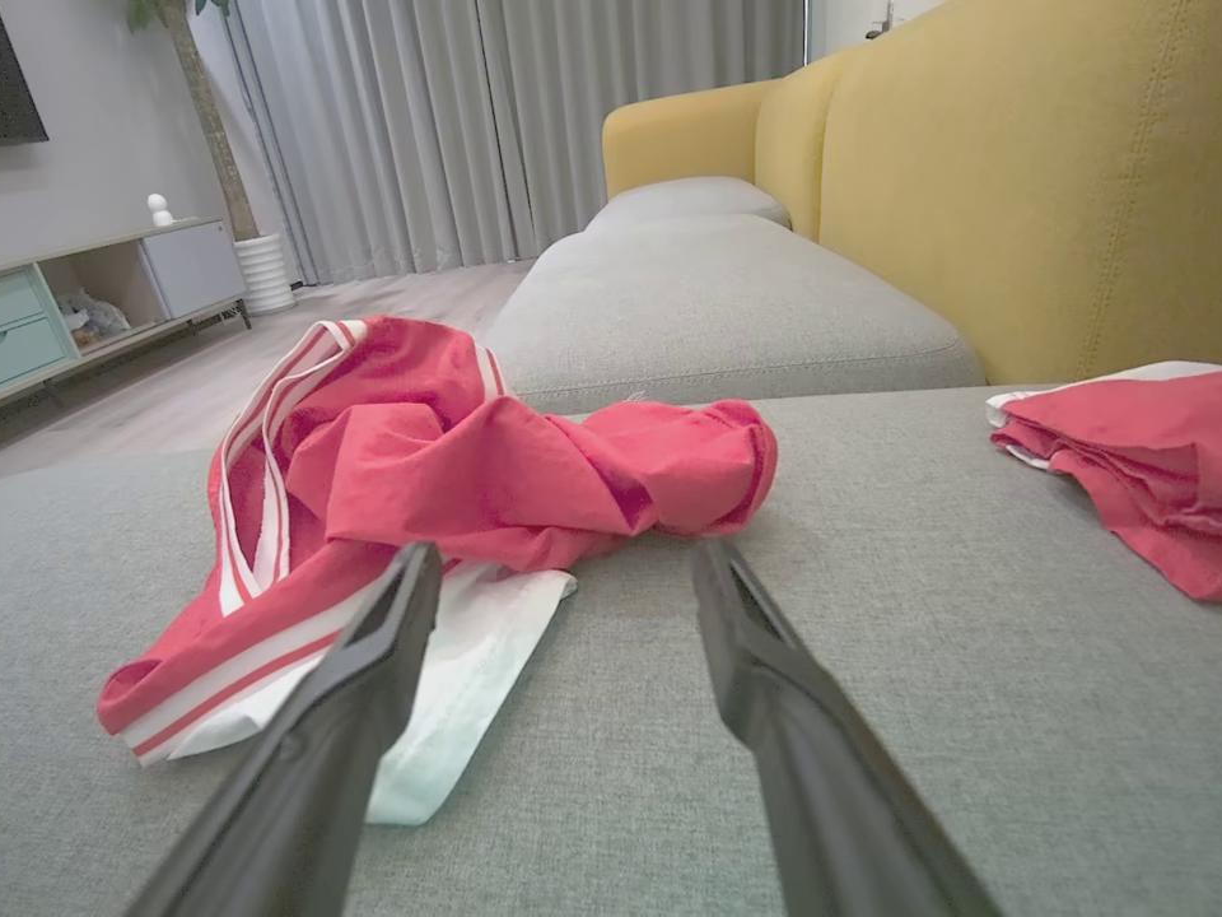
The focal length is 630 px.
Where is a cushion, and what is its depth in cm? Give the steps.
Position in the image: (690, 310)
Endpoints: (495, 324), (906, 296)
Apparent size = sqrt((906 - 495)**2 + (324 - 296)**2) = 412 px
Physical size ~ 49.1 cm
Distance from the camera = focal length * physical size / apparent size = 630 * 49.1 / 412 = 75.1 cm
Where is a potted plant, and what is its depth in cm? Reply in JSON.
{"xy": [260, 252], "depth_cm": 312.0}
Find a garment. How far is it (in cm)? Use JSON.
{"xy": [1216, 460], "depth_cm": 21.5}
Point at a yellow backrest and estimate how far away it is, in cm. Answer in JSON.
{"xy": [1097, 157], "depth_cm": 47.3}
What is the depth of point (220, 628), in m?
0.213
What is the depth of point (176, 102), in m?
2.957
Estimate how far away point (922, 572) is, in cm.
24.2
